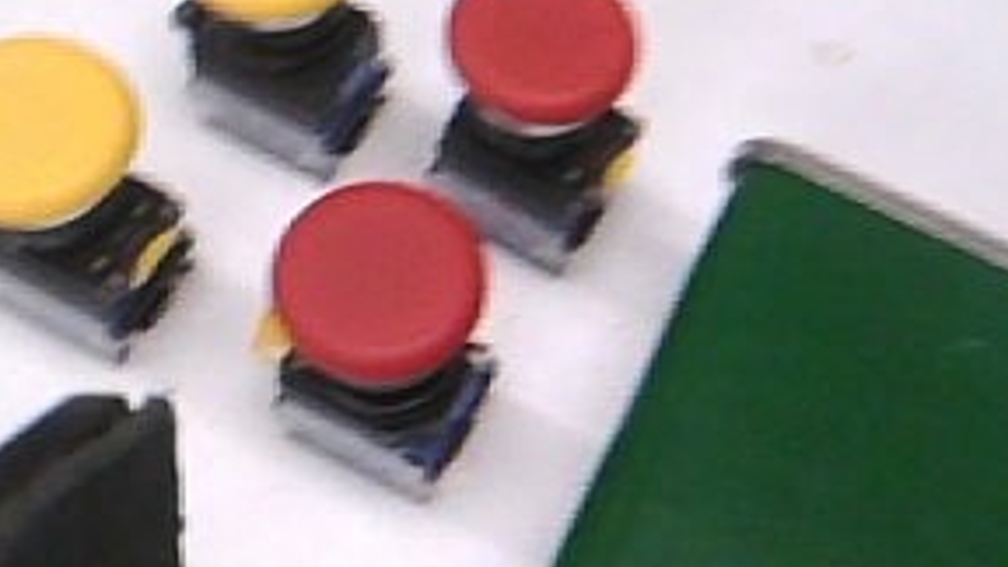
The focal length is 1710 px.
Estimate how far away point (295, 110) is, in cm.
35.8
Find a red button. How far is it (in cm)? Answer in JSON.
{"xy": [376, 267], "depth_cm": 29.8}
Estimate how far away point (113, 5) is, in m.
0.40
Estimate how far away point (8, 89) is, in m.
0.31
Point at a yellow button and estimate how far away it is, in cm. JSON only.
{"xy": [26, 127], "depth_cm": 30.4}
